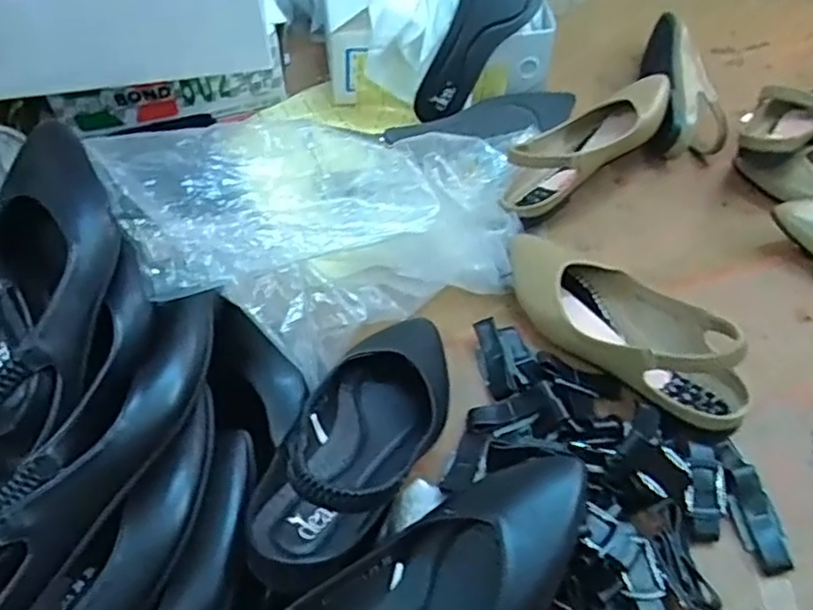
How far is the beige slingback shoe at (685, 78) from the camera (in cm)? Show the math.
Opposite edges: (675, 13), (698, 159)
Actual size parallel to the image plane ≈ 17.0 cm
Apparent size = √((698 − 675)² + (159 − 13)²) = 148 px
Focal length ≈ 670 px
Distance from the camera = focal length × actual size / apparent size = 670 × 17.0 / 148 = 77.0 cm
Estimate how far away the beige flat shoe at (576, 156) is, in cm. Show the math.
Opposite edges: (502, 199), (671, 87)
Actual size parallel to the image plane ≈ 21.0 cm
Apparent size = √((671 − 502)² + (199 − 87)²) = 203 px
Distance from the camera = focal length × actual size / apparent size = 670 × 21.0 / 203 = 69.3 cm
